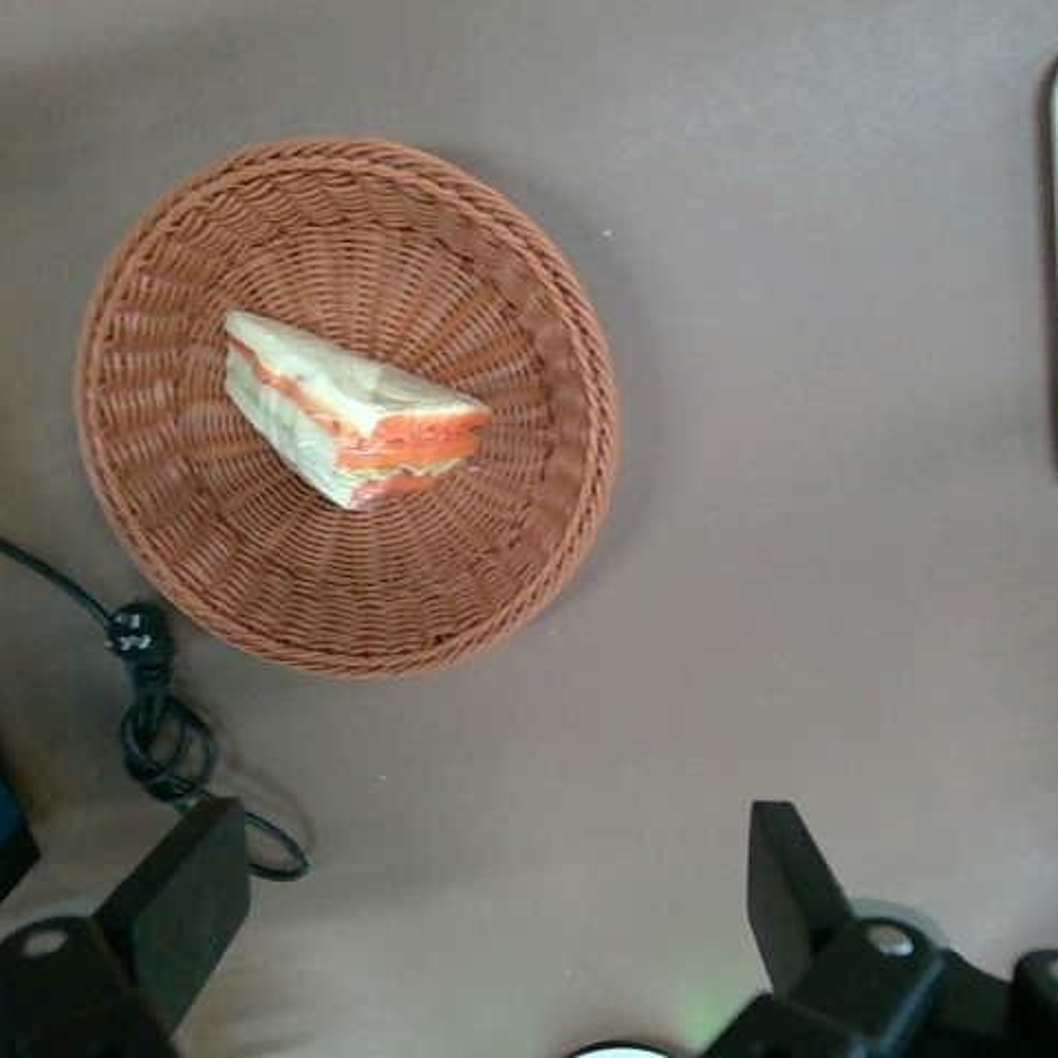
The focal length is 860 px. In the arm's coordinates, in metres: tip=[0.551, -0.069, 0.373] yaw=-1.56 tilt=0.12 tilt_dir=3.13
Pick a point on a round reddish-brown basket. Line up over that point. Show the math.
Round reddish-brown basket: pixel (563, 508)
Where the gripper would land: (544, 460)
Offset right in the image ≈ 0.011 m
Offset up in the image ≈ -0.023 m
Image right, in the arm's axes = (cos(yaw), sin(yaw)) = (cos(-1.56), sin(-1.56)) = (0.011, -1.000)
Image up, in the arm's axes = (-sin(yaw), cos(yaw)) = (1.000, 0.011)
Move = offset right × image right + offset up × image up = 0.011 × (0.011, -1.000) + (-0.023) × (1.000, 0.011) = (-0.023, -0.011) m
Target = tip + move = (0.551, -0.069) + (-0.023, -0.011) = (0.528, -0.080) m
Distance to move = √((-0.023)² + (-0.011)²) = 0.025 m
Lined up to begin with (within 0.02 m)? 0.025 ≥ 0.02, so no
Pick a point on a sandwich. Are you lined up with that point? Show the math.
Sandwich: pixel (353, 408)
Where the gripper would land: (544, 460)
Offset right in the image ≈ -0.086 m
Offset up in the image ≈ 0.044 m
Image right, in the arm's axes = (cos(yaw), sin(yaw)) = (cos(-1.56), sin(-1.56)) = (0.011, -1.000)
Image up, in the arm's axes = (-sin(yaw), cos(yaw)) = (1.000, 0.011)
Move = offset right × image right + offset up × image up = -0.086 × (0.011, -1.000) + 0.044 × (1.000, 0.011) = (0.043, 0.086) m
Target = tip + move = (0.551, -0.069) + (0.043, 0.086) = (0.594, 0.017) m
Distance to move = √(0.043² + 0.086²) = 0.096 m
Lined up (within 0.02 m)? 0.096 ≥ 0.02, so no
